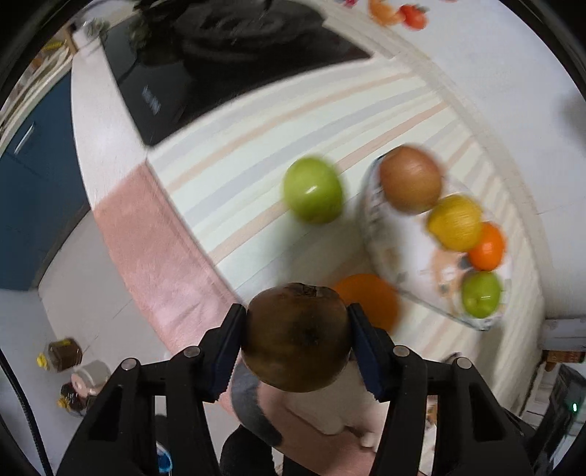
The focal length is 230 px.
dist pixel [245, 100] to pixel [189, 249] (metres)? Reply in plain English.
distance from pixel [245, 100] to pixel [189, 249] is roughly 0.185 metres

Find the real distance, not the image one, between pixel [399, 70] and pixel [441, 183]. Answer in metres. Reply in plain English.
The real-world distance between pixel [399, 70] and pixel [441, 183] is approximately 0.305 metres.

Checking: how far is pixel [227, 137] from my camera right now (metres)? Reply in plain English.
The range from the camera to pixel [227, 137] is 0.213 metres.

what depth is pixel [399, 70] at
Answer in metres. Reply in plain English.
The distance from the camera to pixel [399, 70] comes out to 0.286 metres.

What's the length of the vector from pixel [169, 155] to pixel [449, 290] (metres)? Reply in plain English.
The straight-line distance between pixel [169, 155] and pixel [449, 290] is 0.354 metres.

